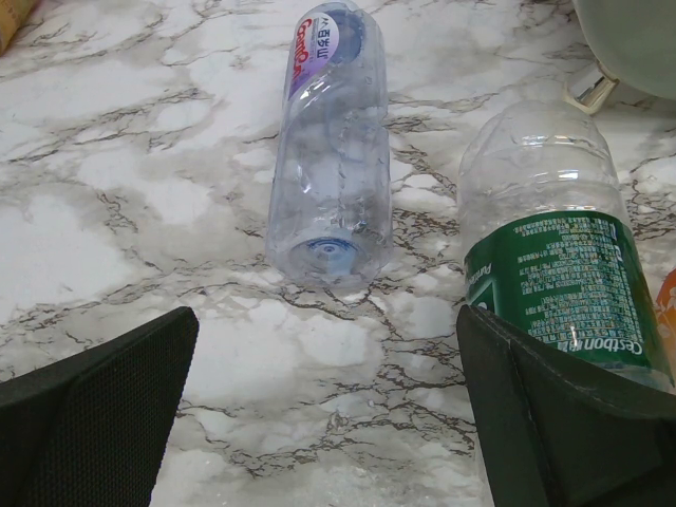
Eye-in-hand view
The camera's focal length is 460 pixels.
Input: What depth does the camera see the point at 192,123 at?
Output: 29.6 centimeters
Input: depth from camera for the point at 454,35
Output: 32.0 centimeters
Input: Compare the point at 604,484 with the point at 372,194: which one is closer to the camera?
Output: The point at 604,484
Input: Please tell me the depth of the point at 48,389 as seen from the camera.
Output: 8.1 centimeters
Input: What's the length of the vector from the point at 604,484 to the point at 290,107?
Output: 20.0 centimeters
Input: What's the straight distance from the point at 48,389 over to the point at 313,377?
Output: 12.9 centimeters
Input: For this image, determine the depth of the point at 313,377.
Output: 20.0 centimeters
